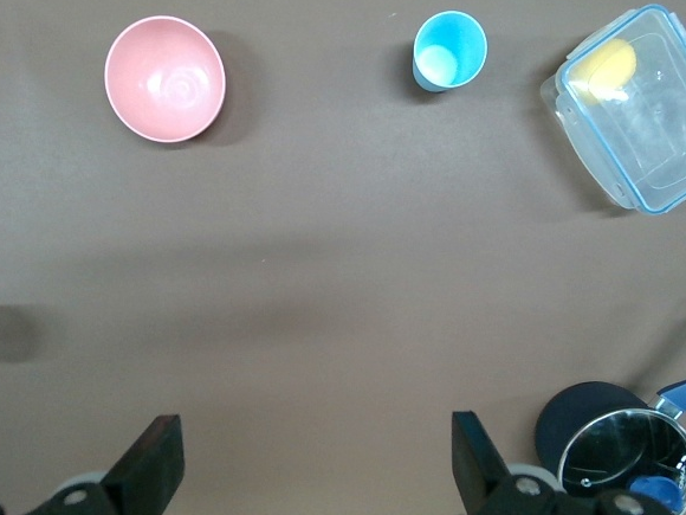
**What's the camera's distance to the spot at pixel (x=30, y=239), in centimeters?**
Approximately 58.6 cm.

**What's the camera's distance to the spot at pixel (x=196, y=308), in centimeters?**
Approximately 60.0 cm.

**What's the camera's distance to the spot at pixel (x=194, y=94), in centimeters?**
Approximately 55.1 cm.

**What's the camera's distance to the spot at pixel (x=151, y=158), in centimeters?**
Approximately 56.9 cm.

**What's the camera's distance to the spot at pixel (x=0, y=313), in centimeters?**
Approximately 60.3 cm.

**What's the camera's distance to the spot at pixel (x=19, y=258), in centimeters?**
Approximately 59.0 cm.

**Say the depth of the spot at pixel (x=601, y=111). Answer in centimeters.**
Approximately 51.7 cm.

